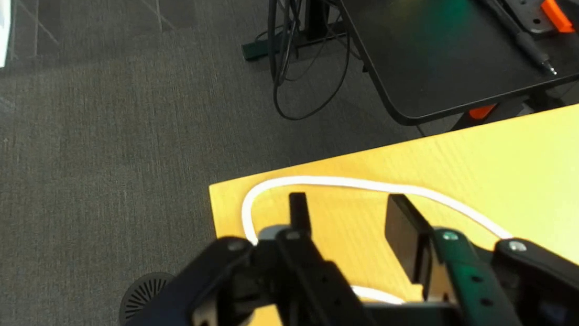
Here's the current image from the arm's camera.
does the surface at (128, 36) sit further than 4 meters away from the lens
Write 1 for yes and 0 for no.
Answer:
0
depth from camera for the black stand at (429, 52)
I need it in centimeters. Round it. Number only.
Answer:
36
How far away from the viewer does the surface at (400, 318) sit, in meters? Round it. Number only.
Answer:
0.09
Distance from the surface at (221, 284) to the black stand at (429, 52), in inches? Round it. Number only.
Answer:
13
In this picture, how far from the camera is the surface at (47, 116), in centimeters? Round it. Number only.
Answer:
139
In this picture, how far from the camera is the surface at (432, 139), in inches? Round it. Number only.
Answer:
13
